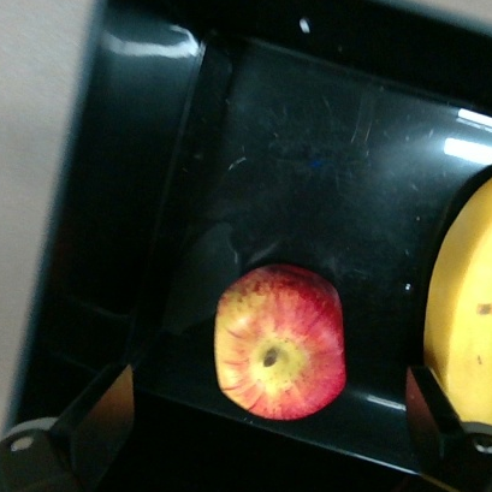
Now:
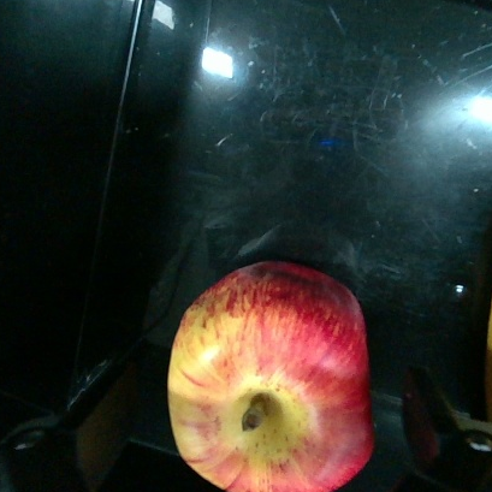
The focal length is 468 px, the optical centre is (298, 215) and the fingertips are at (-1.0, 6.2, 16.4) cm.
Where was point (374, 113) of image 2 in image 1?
[350, 165]
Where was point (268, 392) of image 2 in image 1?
[280, 344]
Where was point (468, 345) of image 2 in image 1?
[412, 326]
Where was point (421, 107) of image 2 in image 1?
[382, 162]
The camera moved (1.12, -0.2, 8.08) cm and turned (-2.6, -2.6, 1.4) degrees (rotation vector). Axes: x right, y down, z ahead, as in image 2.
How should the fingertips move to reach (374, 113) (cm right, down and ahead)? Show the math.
Same point in image 1: (350, 165)
Lens distortion: small
Without the rotation = (350, 165) rotated by (2.6, 2.6, -1.4) degrees = (370, 141)
Disparity in y = 141 - 113 = 28 px
Pixels from centre = 141 - 215 = -74 px
Depth = (focal length × move down - pixels from centre × move ahead) / disparity = (468 × (-0.2) - (-74) × 8.08) / 28 = (-93.6 - (-597.92)) / 28 = 504.32 / 28 = 18.0 cm
Right of the camera = (x - centre x) × depth / focal length = (374 - 298) × 18.0 / 468 = 2.9 cm
Down from the camera = (y - centre y) × depth / focal length = (113 - 215) × 18.0 / 468 = -3.9 cm
From the fingertips = (right, down, depth) - fingertips = (2.9, -3.9, 18.0) - (-1.0, 6.2, 16.4) = (3.9, -10.1, 1.6) cm
Would closing now pinch that exact spot? no
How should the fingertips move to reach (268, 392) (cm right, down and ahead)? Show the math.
Same point in image 1: (280, 344)
Lens distortion: small
Without the rotation = (280, 344) rotated by (2.6, 2.6, -1.4) degrees = (304, 321)
Disparity in y = 321 - 392 = -71 px
Pixels from centre = 321 - 215 = 106 px
Depth = (focal length × move down - pixels from centre × move ahead) / disparity = (468 × (-0.2) - 106 × 8.08) / (-71) = (-93.6 - 856.48) / (-71) = -950.08 / (-71) = 13.4 cm
Right of the camera = (x - centre x) × depth / focal length = (268 - 298) × 13.4 / 468 = -0.9 cm
Down from the camera = (y - centre y) × depth / focal length = (392 - 215) × 13.4 / 468 = 5.1 cm
From the fingertips = (right, down, depth) - fingertips = (-0.9, 5.1, 13.4) - (-1.0, 6.2, 16.4) = (0.1, -1.1, -3.0) cm
Would closing now pinch that exact spot? maybe
